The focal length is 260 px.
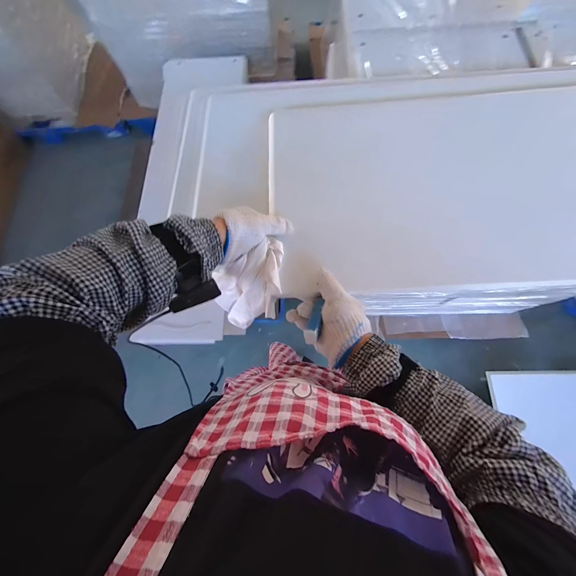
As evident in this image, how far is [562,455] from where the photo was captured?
115.4cm

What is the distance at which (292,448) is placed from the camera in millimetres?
193

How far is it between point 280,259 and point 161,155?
1.125 metres

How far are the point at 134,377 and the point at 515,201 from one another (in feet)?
6.194

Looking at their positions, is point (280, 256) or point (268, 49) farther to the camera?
point (268, 49)

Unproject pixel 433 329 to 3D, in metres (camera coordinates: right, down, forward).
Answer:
(0.714, 0.205, 1.259)

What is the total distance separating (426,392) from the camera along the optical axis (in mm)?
292

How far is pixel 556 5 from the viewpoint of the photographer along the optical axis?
2.123 feet

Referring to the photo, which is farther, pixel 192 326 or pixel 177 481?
pixel 192 326

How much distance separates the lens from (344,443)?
19.3cm

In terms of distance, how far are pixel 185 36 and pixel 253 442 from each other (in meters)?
2.096

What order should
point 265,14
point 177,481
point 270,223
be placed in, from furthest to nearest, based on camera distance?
point 265,14, point 270,223, point 177,481

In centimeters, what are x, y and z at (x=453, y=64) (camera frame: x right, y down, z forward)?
(43.3, -58.4, 67.1)

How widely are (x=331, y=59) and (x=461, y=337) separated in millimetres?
1347

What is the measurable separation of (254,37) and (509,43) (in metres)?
1.284

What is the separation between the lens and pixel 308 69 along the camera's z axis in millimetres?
2064

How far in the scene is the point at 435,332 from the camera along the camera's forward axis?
125.8 cm

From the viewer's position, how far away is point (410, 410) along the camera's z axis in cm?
29.0

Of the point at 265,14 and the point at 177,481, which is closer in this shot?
the point at 177,481

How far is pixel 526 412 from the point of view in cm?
127.3

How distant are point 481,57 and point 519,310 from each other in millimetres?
1089

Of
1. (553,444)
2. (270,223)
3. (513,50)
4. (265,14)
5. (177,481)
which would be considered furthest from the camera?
(265,14)

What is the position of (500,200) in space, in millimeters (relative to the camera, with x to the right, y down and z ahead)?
(1213, -498, 1466)
